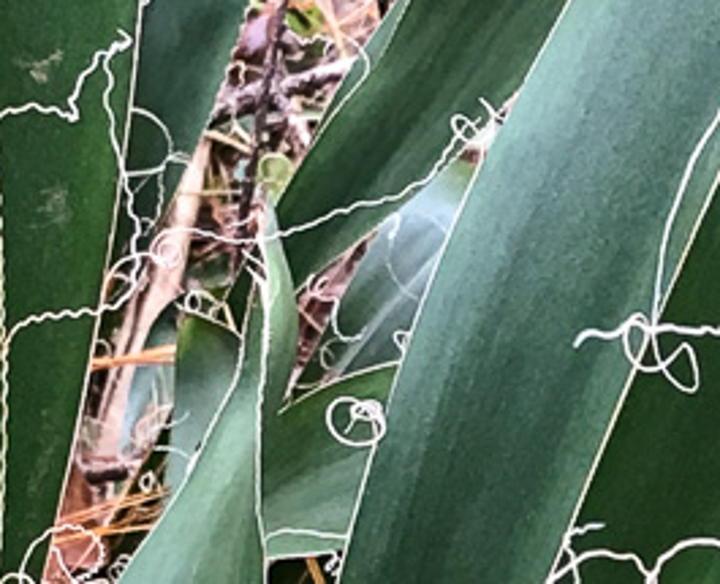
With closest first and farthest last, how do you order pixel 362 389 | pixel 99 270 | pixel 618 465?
1. pixel 618 465
2. pixel 99 270
3. pixel 362 389

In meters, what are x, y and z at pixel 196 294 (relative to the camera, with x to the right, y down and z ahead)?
(-0.07, 0.00, 0.70)

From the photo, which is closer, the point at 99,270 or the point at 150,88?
the point at 99,270

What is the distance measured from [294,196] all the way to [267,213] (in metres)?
0.11

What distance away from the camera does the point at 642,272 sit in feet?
1.23

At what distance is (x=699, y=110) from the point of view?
37 cm

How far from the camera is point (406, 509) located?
1.26 ft

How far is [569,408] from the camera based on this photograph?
381mm

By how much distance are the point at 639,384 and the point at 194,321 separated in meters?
0.28

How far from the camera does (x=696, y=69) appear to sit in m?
0.37

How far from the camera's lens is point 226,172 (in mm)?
920

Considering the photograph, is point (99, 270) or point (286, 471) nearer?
point (99, 270)

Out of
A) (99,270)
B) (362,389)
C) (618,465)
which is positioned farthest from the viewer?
(362,389)

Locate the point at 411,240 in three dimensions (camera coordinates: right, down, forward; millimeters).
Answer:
(22, -22, 629)

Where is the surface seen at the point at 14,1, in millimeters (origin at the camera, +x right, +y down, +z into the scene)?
(-94, -79, 407)

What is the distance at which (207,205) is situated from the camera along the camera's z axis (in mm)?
907

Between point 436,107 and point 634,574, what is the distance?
10.6 inches

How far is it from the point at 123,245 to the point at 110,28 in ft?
0.75

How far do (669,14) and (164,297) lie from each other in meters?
0.50

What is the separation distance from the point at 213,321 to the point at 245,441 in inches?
5.7

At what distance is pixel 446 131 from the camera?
22.6 inches

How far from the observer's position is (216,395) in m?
0.58
